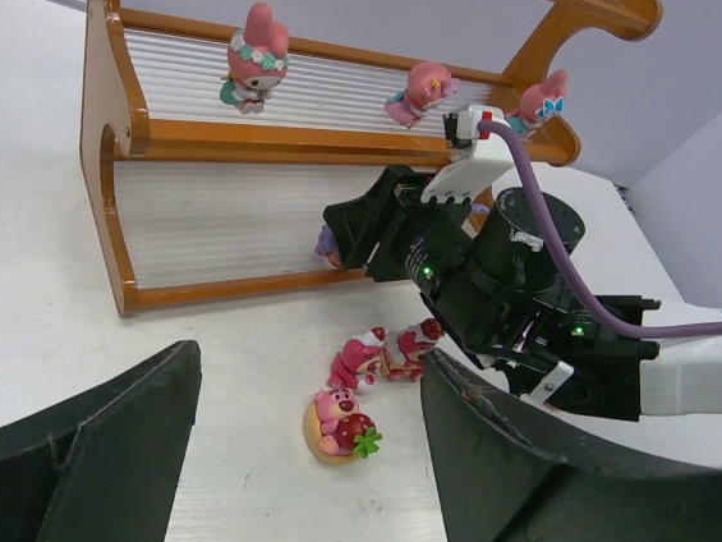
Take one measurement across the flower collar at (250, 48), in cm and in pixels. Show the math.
Actual size ≈ 3.9 cm
Endpoints: (231, 38), (284, 68)
Apparent size = sqrt((284 - 231)^2 + (68 - 38)^2) = 61 px
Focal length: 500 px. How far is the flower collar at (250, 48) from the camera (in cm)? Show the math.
Distance from the camera = focal length * actual size / apparent size = 500 * 3.9 / 61 = 32.0 cm
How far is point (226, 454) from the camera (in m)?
0.39
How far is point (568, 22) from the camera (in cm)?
51.9
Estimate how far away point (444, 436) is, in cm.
12.0
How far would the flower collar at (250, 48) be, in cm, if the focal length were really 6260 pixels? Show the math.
Distance from the camera = focal length * actual size / apparent size = 6260 * 3.9 / 61 = 400.2 cm
